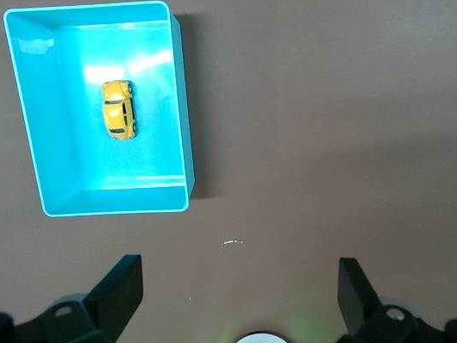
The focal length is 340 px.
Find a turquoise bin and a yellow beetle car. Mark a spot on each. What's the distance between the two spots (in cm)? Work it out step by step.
Turquoise bin: pixel (68, 49), depth ~ 58.2 cm
Yellow beetle car: pixel (118, 111), depth ~ 56.9 cm
Offset in the image plane ~ 14.6 cm
Depth offset = 58.2 - 56.9 = 1.3 cm
Distance = sqrt(offset in the image plane**2 + depth offset**2) = sqrt(14.6**2 + 1.3**2) = 14.7 cm
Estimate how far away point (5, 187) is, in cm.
63.6
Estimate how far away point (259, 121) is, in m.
0.61
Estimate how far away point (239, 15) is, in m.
0.57
